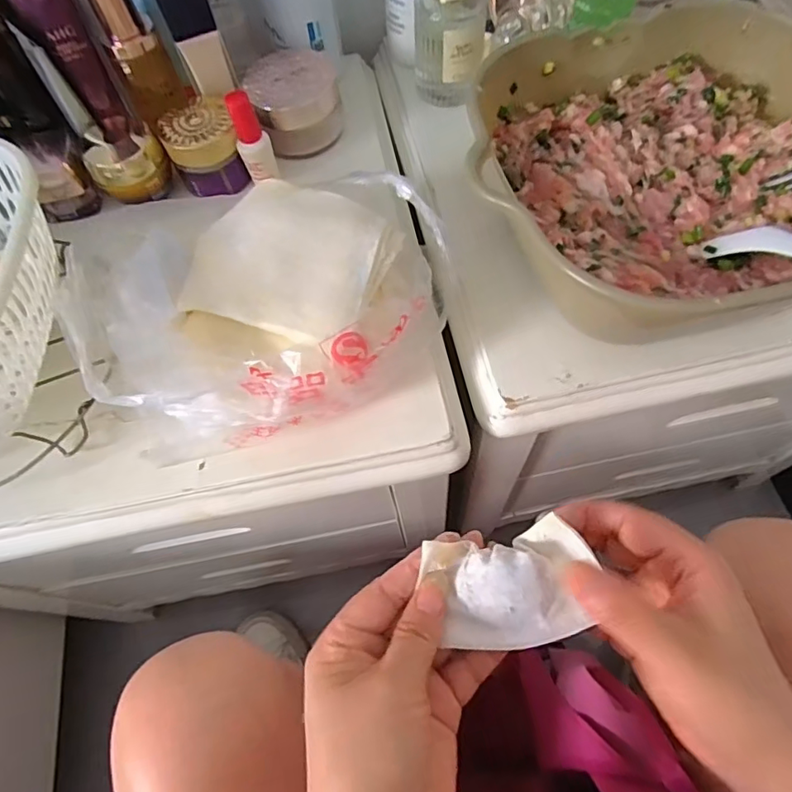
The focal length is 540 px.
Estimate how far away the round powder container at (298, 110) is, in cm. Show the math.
Opposite edges: (292, 48), (292, 158)
Real size ~ 8.3 cm
Size in the image = 158 - 48 = 110 px
Distance from the camera = focal length * real size / size in the image = 540 * 8.3 / 110 = 40.7 cm
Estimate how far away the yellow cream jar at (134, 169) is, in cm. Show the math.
Opposite edges: (84, 165), (170, 165)
Real size ~ 6.2 cm
Size in the image = 170 - 84 = 86 px
Distance from the camera = focal length * real size / size in the image = 540 * 6.2 / 86 = 38.9 cm
